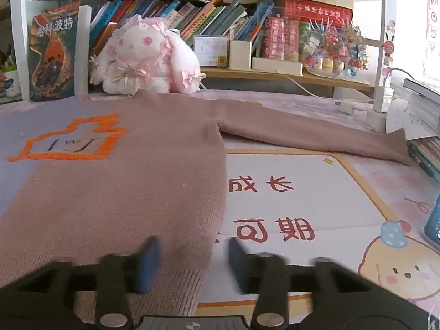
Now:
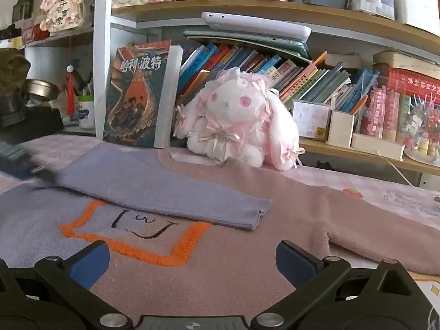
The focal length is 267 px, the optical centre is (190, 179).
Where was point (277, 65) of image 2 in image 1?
[177, 8]
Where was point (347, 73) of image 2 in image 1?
[243, 8]
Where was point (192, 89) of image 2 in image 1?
[103, 41]
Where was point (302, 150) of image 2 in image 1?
[203, 75]
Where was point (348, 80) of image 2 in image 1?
[245, 13]
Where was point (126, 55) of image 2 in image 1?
[41, 22]
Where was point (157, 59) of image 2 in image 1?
[69, 19]
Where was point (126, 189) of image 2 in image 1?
[55, 126]
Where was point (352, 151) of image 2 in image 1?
[253, 72]
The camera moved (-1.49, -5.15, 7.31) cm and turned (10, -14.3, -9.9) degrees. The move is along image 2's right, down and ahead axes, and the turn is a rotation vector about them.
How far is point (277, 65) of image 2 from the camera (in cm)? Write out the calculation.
Same point in image 1: (177, 8)
Lens distortion: too large to triangulate
Depth ≈ 54.1 cm
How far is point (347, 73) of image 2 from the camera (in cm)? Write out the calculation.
Same point in image 1: (243, 8)
Lens distortion: too large to triangulate
Depth ≈ 47.9 cm
